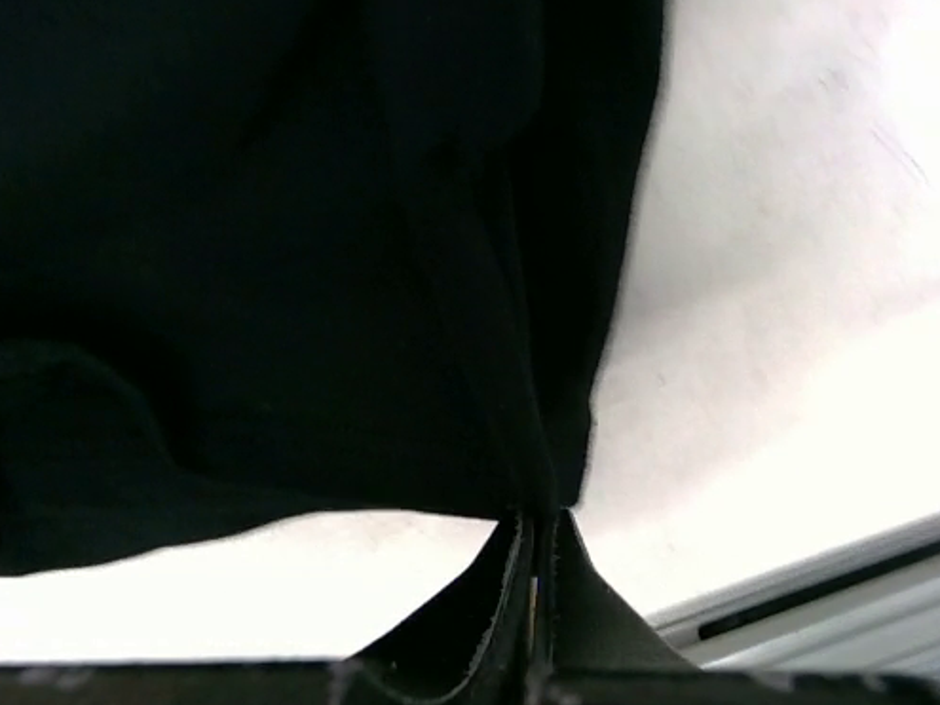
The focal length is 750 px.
Where does the black cloth at [299, 217] sit, left or right, with respect to the gripper?
Left.

How far in the gripper's pointing direction does the black cloth at [299, 217] lie beyond the fingertips, in cm? Roughly is fine. Write numbers in words.
Three centimetres.

